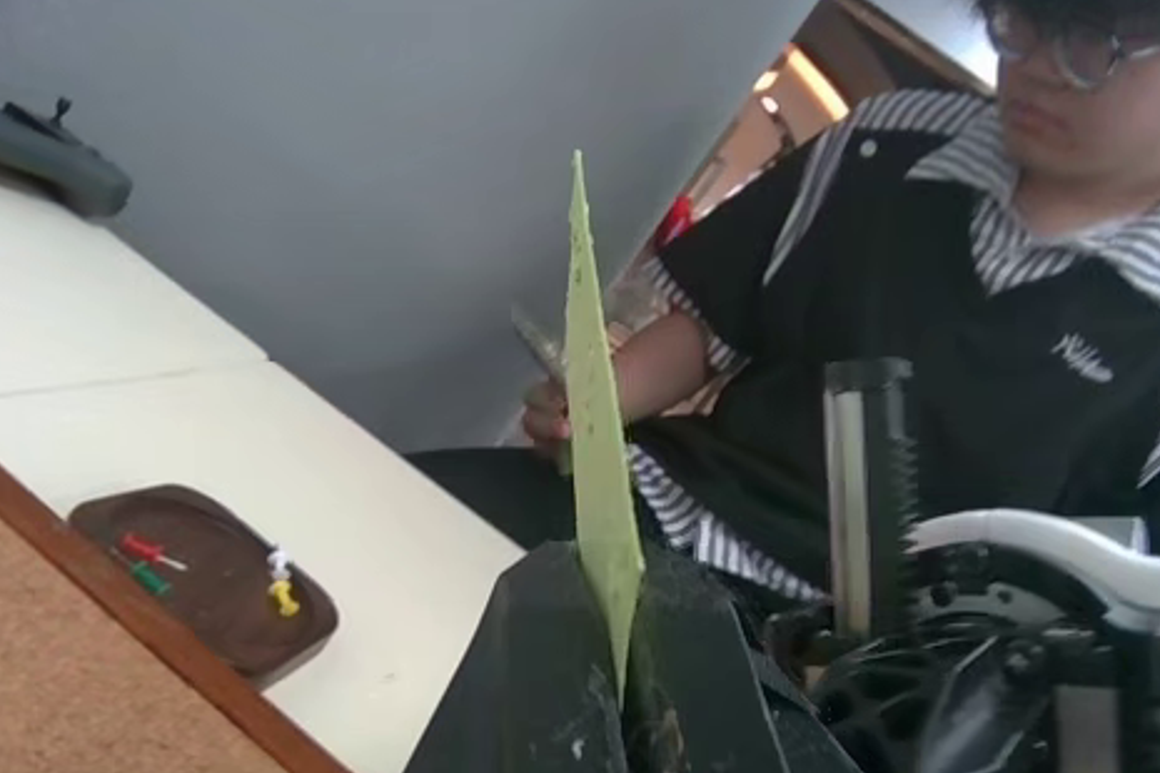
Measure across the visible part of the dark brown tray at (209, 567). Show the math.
Physical span ≈ 9.1 cm
Edge pixels: (128, 495), (309, 655)
Span in pixels = √((309 - 128)² + (655 - 495)²) = 242 px
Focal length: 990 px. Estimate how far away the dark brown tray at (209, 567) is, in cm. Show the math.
Distance = focal length · physical span / span in pixels = 990 · 9.1 / 242 = 37.2 cm
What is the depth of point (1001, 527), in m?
0.173
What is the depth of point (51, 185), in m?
0.662
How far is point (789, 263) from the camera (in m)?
0.913
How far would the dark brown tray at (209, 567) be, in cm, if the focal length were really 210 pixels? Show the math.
Distance = focal length · physical span / span in pixels = 210 · 9.1 / 242 = 7.9 cm
